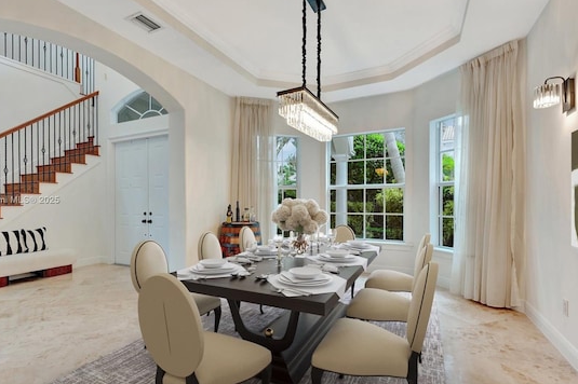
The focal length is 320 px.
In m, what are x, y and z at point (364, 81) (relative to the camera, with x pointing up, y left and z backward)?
(1.55, -1.04, -4.62)

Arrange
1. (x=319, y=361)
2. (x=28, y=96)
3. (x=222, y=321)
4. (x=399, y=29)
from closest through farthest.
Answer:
(x=319, y=361)
(x=222, y=321)
(x=399, y=29)
(x=28, y=96)

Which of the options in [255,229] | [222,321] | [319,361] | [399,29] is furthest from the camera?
[255,229]

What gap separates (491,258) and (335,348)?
2686 mm

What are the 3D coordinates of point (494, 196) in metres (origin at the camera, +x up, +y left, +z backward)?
(-0.06, -2.15, -3.55)

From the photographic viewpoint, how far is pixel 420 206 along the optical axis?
186 inches

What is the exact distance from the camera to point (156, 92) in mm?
3721

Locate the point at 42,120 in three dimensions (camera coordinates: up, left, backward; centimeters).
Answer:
(134, 459, -568)

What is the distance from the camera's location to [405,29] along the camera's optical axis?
3.54m

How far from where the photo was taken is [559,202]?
269cm

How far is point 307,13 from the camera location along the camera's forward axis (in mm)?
3145

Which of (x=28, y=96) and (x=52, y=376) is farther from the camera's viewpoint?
(x=28, y=96)

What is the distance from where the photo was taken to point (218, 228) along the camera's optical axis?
468cm

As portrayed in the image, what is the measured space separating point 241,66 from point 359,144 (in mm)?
2272

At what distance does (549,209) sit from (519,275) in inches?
37.0

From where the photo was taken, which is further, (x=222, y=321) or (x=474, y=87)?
(x=474, y=87)

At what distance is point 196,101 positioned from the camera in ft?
13.8

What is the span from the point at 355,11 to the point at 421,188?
2625 millimetres

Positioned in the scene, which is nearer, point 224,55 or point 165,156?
point 224,55

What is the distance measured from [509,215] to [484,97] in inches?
52.1

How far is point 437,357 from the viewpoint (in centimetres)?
243

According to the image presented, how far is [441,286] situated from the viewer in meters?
4.36

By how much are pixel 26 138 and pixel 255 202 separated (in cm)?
443
